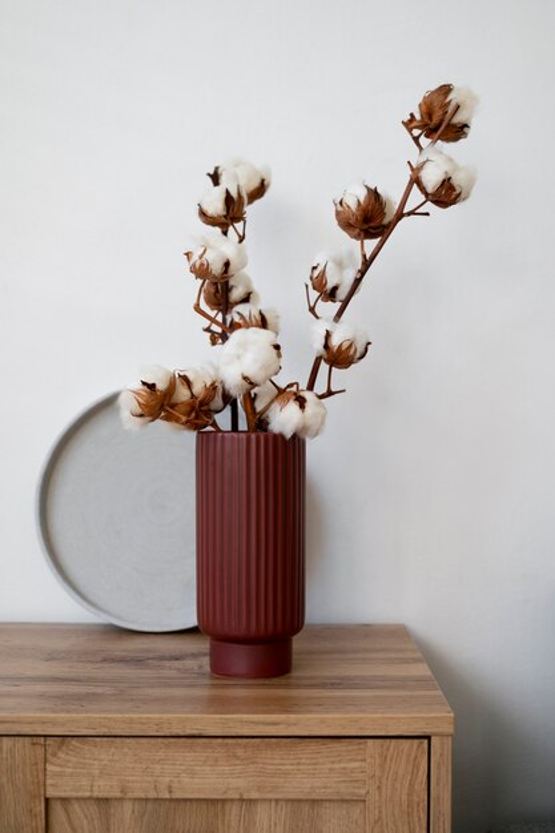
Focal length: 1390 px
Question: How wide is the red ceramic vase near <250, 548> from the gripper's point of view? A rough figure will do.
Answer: 0.1 meters

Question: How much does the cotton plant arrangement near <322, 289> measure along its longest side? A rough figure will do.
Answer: 0.4 meters

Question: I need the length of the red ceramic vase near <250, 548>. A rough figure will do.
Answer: 0.2 meters

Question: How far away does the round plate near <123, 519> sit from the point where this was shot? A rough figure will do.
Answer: 1.5 meters

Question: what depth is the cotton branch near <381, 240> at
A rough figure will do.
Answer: 1.3 meters

